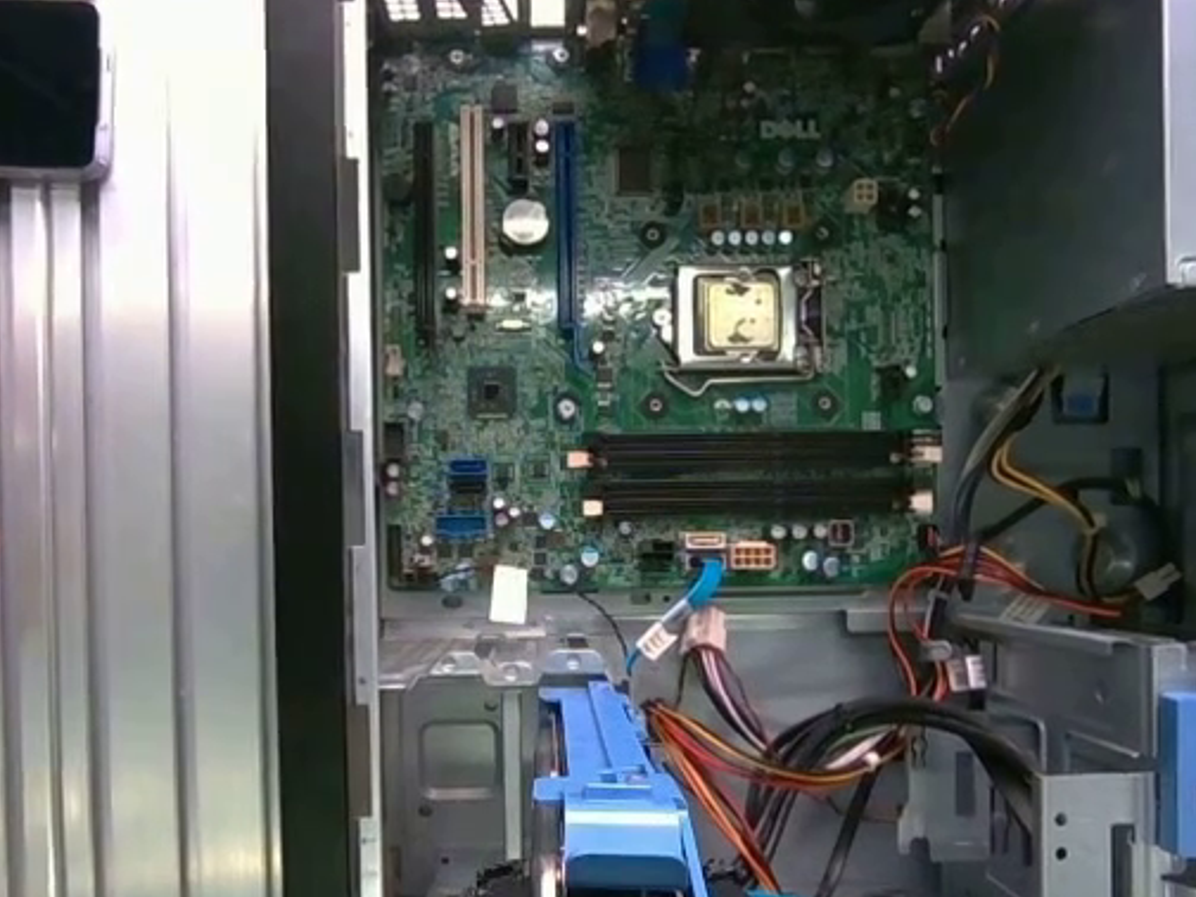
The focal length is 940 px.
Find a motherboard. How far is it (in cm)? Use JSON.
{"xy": [658, 352], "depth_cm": 41.5}
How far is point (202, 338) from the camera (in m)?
0.431
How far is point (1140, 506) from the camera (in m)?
0.424
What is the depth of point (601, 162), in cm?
41.4
